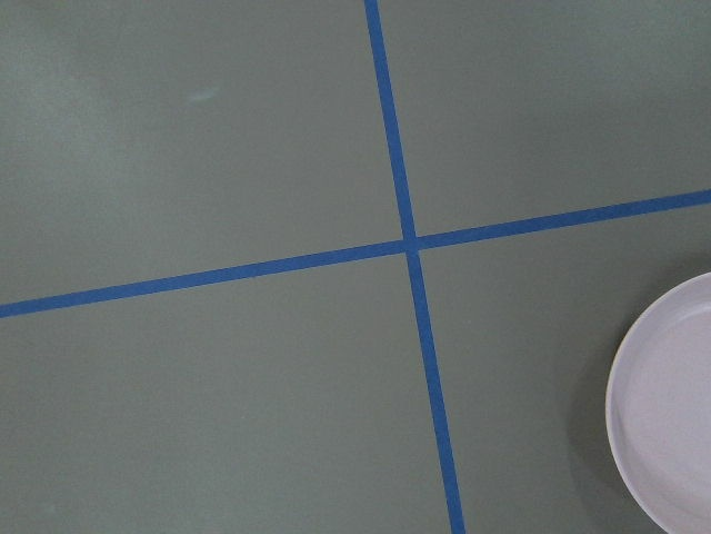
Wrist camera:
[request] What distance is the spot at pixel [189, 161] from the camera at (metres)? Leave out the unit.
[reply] 0.394
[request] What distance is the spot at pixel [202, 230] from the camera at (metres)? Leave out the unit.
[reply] 0.390
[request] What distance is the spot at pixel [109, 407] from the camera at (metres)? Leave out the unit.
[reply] 0.386
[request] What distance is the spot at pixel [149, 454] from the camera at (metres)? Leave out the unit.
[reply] 0.383
